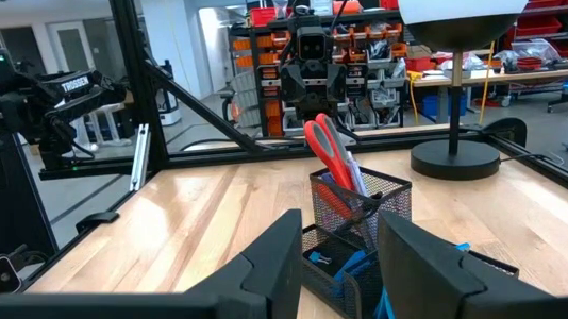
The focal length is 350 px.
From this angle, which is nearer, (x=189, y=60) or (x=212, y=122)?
(x=212, y=122)

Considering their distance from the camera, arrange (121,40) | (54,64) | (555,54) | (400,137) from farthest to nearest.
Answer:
1. (54,64)
2. (555,54)
3. (400,137)
4. (121,40)

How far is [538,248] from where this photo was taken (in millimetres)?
368

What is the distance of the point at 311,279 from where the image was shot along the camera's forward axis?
360 mm

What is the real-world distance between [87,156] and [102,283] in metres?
0.537

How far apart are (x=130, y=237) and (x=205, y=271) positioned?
0.555 feet

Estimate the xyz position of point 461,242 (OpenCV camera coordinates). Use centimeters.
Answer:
(21.3, 10.1, 39.7)

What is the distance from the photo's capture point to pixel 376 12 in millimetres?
2137

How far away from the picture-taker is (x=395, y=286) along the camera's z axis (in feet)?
0.281

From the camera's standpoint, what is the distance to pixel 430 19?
0.501 metres

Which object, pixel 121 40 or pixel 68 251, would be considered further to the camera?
pixel 121 40

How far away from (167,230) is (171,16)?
529.4 cm

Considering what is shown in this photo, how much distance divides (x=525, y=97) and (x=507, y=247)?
5453 mm

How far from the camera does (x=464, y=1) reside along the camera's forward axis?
47.3 cm

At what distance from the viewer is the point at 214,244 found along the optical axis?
46.6 cm

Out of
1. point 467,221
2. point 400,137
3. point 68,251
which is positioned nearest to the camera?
point 467,221

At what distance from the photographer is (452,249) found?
0.239 ft

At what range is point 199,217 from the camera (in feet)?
1.798

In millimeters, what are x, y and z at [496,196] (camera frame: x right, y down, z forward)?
(318, 55, 492)

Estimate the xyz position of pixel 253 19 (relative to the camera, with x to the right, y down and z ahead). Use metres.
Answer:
(-0.218, -1.019, 2.529)

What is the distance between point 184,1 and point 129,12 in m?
4.961

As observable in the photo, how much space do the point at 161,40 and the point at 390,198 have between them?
5.565 metres

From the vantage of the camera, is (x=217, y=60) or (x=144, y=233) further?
(x=217, y=60)
